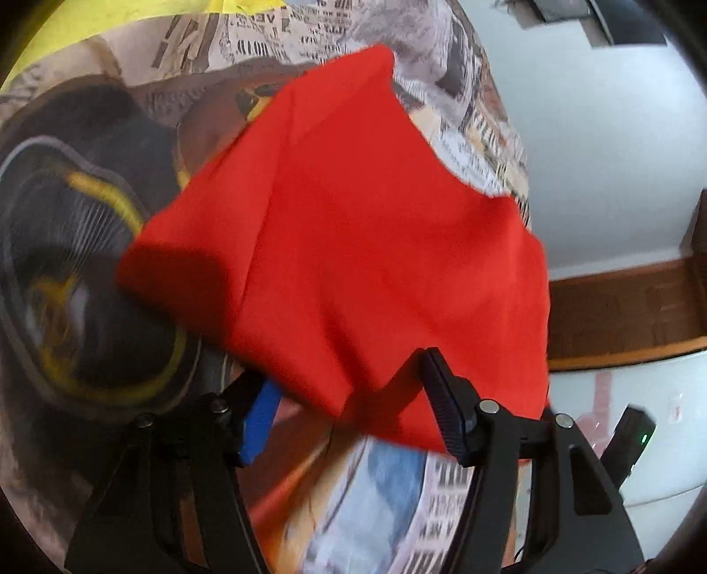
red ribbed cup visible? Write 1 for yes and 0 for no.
0
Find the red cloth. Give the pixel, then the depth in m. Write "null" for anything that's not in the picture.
(354,229), 0.13 metres
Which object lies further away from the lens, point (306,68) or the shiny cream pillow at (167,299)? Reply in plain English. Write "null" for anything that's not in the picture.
null
